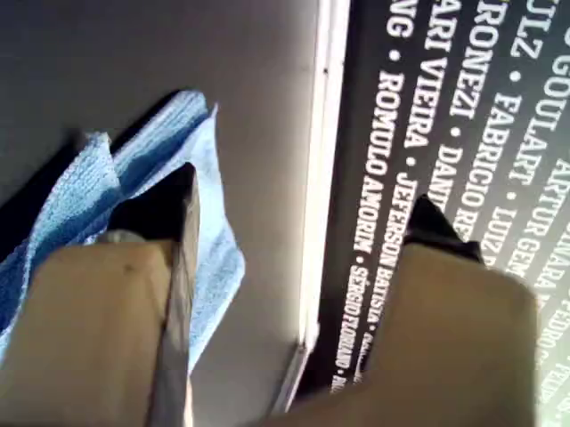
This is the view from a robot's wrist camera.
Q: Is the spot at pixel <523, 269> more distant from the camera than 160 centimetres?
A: no
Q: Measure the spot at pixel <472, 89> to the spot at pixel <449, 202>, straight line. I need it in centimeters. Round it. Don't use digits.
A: sixteen centimetres
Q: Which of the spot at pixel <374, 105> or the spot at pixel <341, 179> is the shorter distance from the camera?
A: the spot at pixel <374, 105>
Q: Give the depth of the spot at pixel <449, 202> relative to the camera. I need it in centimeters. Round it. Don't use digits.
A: sixty-four centimetres
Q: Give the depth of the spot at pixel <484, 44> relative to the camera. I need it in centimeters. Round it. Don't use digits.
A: fifty centimetres
